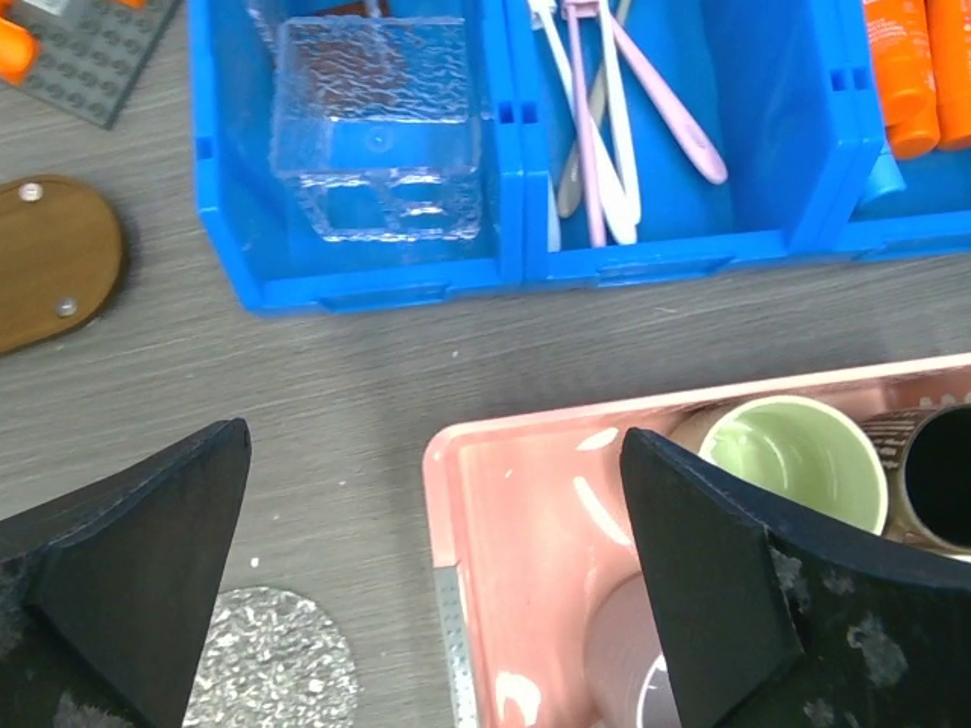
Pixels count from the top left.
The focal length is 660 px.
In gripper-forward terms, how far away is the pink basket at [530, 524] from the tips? 91 mm
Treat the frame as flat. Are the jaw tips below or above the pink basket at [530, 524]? Above
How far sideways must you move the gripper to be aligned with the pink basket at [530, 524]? Right: 54 mm
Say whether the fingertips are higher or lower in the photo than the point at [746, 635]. Higher
